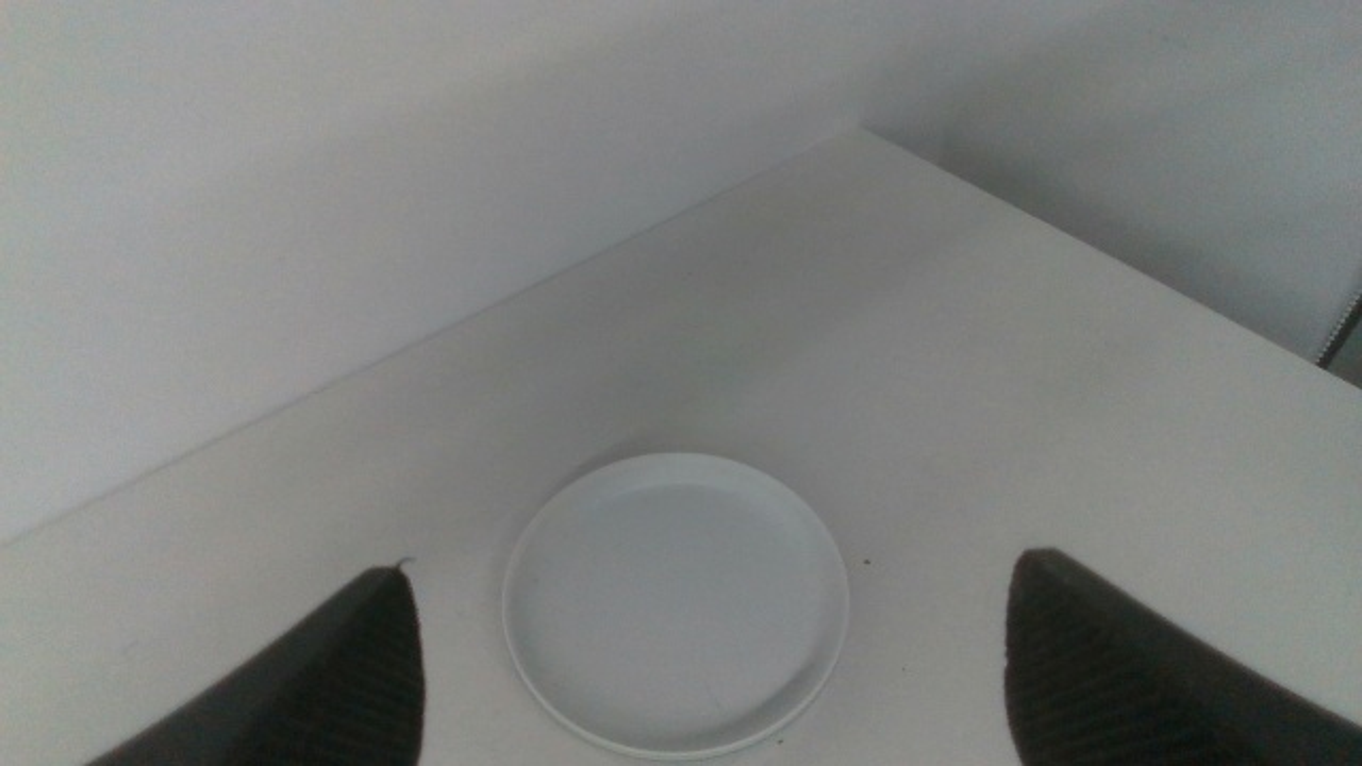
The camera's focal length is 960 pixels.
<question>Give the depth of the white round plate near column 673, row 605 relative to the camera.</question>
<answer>543 millimeters</answer>
